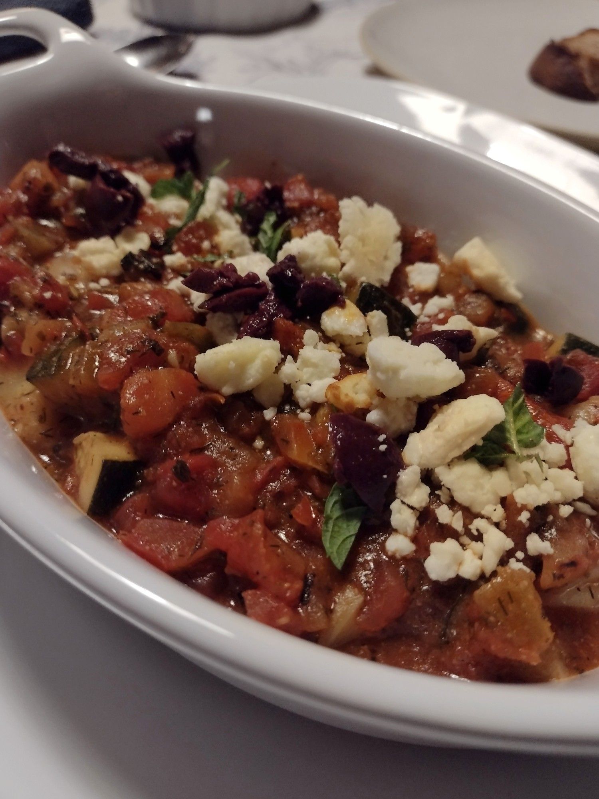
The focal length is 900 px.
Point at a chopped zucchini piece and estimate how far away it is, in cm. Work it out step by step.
Pixel: (70, 376)
Edge pixels: (42, 353), (105, 406)
Span in the image = sqrt((105 - 42)**2 + (406 - 353)**2) = 82 px
Real span ~ 2.2 cm
Depth = focal length * real span / span in the image = 900 * 2.2 / 82 = 24.1 cm
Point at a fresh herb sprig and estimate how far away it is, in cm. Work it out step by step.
Pixel: (341, 522)
Edge pixels: (336, 566), (345, 486)
Span in the image = sqrt((345 - 336)**2 + (566 - 486)**2) = 81 px
Real span ~ 2.0 cm
Depth = focal length * real span / span in the image = 900 * 2.0 / 81 = 22.2 cm
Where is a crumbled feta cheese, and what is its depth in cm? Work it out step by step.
Pixel: (453, 430)
Edge pixels: (405, 461), (497, 400)
Span in the image = sqrt((497 - 405)**2 + (461 - 400)**2) = 110 px
Real span ~ 2.7 cm
Depth = focal length * real span / span in the image = 900 * 2.7 / 110 = 22.1 cm
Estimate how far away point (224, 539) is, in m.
0.218
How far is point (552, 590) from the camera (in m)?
0.225
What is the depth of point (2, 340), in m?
0.265
